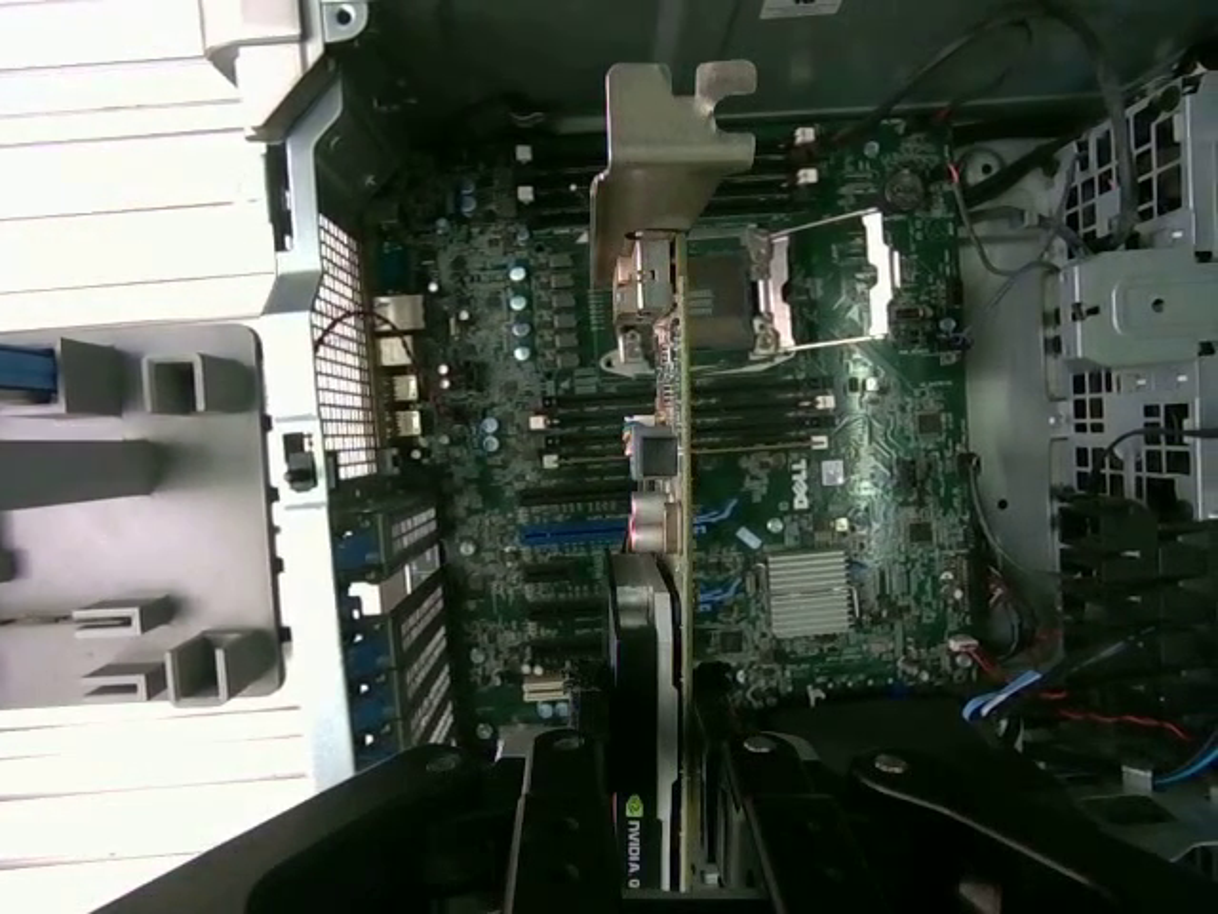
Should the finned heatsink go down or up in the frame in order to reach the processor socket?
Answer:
Up.
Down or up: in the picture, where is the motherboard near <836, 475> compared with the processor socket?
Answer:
Down.
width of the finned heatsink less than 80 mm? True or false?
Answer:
True.
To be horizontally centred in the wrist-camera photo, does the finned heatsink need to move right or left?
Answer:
Left.
